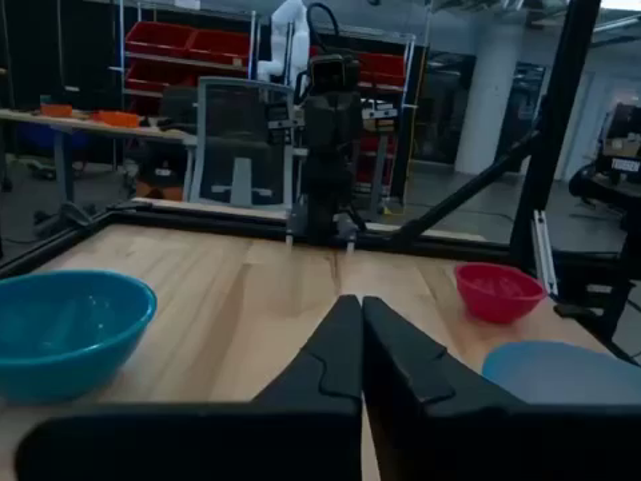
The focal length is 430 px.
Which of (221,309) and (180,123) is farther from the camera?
(180,123)

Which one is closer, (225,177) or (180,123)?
(225,177)

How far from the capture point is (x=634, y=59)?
4543mm

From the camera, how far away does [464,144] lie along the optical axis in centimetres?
495.8

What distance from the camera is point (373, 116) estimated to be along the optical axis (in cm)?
60.1

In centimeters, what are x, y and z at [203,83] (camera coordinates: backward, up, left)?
(-202.5, 73.0, 54.4)

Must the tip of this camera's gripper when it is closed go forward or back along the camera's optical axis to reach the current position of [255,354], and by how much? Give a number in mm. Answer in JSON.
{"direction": "forward", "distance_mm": 323}

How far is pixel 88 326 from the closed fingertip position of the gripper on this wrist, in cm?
36.6

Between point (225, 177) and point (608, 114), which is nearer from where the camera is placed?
point (225, 177)

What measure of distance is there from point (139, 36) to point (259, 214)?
133.81 inches

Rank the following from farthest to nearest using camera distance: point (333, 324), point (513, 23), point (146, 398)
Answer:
point (513, 23), point (146, 398), point (333, 324)

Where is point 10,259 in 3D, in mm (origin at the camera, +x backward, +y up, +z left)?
(-533, -24, 380)

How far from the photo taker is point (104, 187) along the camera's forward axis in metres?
3.684

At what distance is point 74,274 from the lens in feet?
1.338

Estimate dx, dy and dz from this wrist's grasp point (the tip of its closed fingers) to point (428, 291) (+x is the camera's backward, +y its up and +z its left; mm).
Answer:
(-518, -55, -144)

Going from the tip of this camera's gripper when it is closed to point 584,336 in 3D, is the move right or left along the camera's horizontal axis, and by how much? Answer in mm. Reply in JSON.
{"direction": "right", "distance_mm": 326}

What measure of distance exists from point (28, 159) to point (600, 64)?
5789 millimetres

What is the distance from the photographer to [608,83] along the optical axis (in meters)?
4.622

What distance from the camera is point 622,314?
82.0 centimetres

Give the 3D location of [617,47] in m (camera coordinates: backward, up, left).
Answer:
(-4.529, 2.073, -3.189)

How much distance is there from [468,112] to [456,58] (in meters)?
0.608

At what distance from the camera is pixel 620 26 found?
4471mm

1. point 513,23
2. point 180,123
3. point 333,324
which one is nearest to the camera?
point 333,324

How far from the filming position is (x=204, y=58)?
11.670 ft

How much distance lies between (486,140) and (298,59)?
127.33 inches

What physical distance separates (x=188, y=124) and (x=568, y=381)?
287.9cm

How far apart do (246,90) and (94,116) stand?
4.260ft
